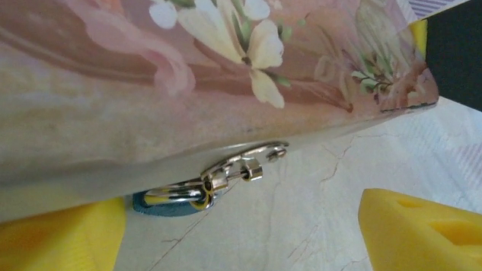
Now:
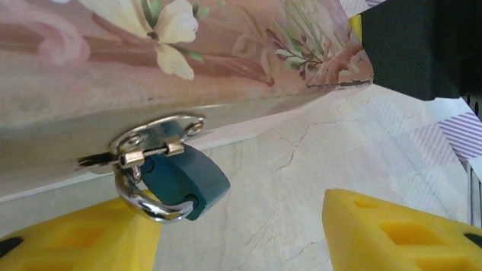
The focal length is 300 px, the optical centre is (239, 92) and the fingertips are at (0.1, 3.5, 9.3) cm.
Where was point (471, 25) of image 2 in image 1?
out of view
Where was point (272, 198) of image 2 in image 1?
[314, 211]
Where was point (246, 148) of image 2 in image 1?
[291, 158]
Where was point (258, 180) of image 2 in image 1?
[301, 192]
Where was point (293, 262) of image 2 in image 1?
out of view
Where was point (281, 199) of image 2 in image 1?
[323, 212]
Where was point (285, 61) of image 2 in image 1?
[361, 84]
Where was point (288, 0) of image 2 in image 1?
[359, 16]
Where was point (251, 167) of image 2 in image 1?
[295, 178]
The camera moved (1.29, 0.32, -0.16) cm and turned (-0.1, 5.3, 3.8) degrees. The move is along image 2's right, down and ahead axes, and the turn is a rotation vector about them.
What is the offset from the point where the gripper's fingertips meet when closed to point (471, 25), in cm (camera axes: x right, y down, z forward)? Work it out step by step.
In image 1: out of view, so can't triangulate
Estimated depth ≈ 13.4 cm
Right of the camera = (x - centre x) * depth / focal length = (471 - 239) * 13.4 / 300 = 10.4 cm
Down from the camera = (y - centre y) * depth / focal length = (25 - 92) * 13.4 / 300 = -3.0 cm
From the fingertips = (right, down, depth) - fingertips = (10.4, -3.0, 13.4) - (0.1, 3.5, 9.3) = (10.3, -6.5, 4.1) cm
Would the fingertips close on that exact spot? no
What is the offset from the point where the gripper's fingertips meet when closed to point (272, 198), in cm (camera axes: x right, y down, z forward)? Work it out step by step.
In image 1: (314, 211)
Lens distortion: small
With the camera's turn undone = (314, 211) rotated by (0.1, -5.3, -3.8) degrees = (293, 204)
Parallax in x = 293 - 272 = 21 px
Pixels from centre = 293 - 239 = 54 px
Depth = (focal length * move right - pixels from centre * move ahead) / parallax = (300 * 1.29 - 54 * (-0.16)) / 21 = (387 - (-8.64)) / 21 = 395.64 / 21 = 18.8 cm
Right of the camera = (x - centre x) * depth / focal length = (272 - 239) * 18.8 / 300 = 2.1 cm
Down from the camera = (y - centre y) * depth / focal length = (198 - 92) * 18.8 / 300 = 6.6 cm
From the fingertips = (right, down, depth) - fingertips = (2.1, 6.6, 18.8) - (0.1, 3.5, 9.3) = (2.0, 3.1, 9.5) cm
Would the fingertips close on that exact spot? no
